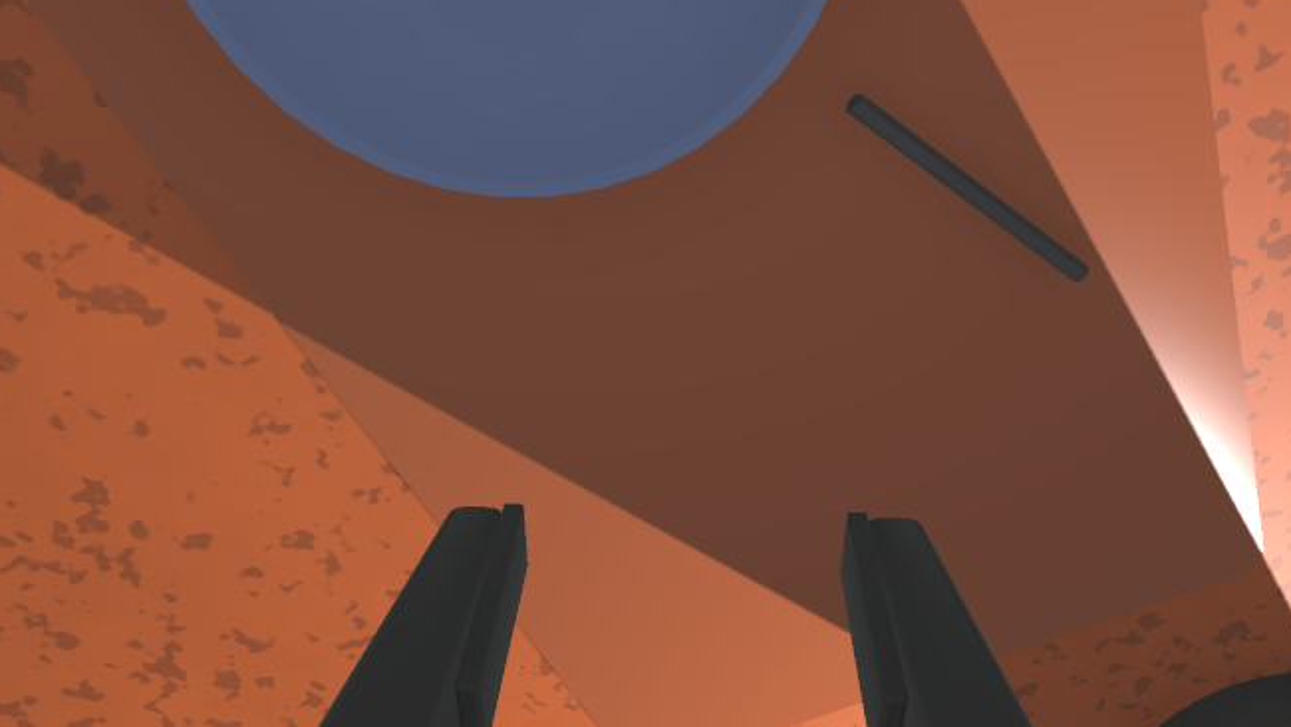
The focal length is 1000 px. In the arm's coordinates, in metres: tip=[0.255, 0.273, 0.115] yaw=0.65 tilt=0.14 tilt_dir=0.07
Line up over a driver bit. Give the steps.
Driver bit: pixel (964, 185)
Spot straight below the gripper: (634, 160)
Error right in the picture ≈ 0.073 m
Error up in the picture ≈ -0.005 m
Picture right, in the arm's axes = (cos(yaw), sin(yaw)) = (cos(0.65), sin(0.65)) = (0.796, 0.605)
Picture up, in the arm's axes = (-sin(yaw), cos(yaw)) = (-0.605, 0.796)
Move = error right × picture right + error up × picture up = 0.073 × (0.796, 0.605) + (-0.005) × (-0.605, 0.796) = (0.061, 0.040) m
New position = tip + move = (0.255, 0.273) + (0.061, 0.040) = (0.316, 0.313) m
Distance to move = √(0.061² + 0.040²) = 0.073 m
Already lined up (within 0.02 m)? 0.073 ≥ 0.02, so no
